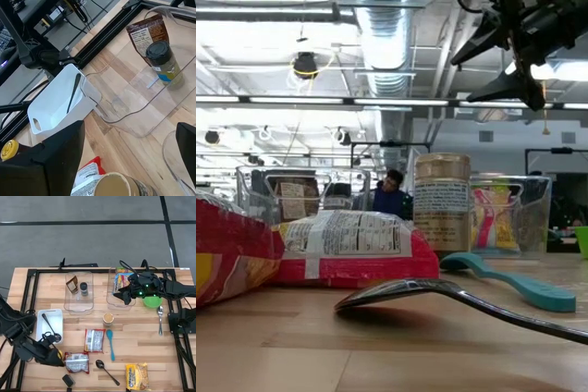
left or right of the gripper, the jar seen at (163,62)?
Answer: Right.
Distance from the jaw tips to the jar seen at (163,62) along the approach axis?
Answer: Looks like 22.8 centimeters.
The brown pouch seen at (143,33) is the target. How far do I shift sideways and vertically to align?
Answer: Jog 4.9 centimeters to the right and 5.5 centimeters up.
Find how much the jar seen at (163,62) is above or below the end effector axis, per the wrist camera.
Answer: Shift 0.5 centimeters up to line up.
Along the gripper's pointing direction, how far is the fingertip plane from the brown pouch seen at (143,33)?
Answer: Something like 30.0 centimeters.
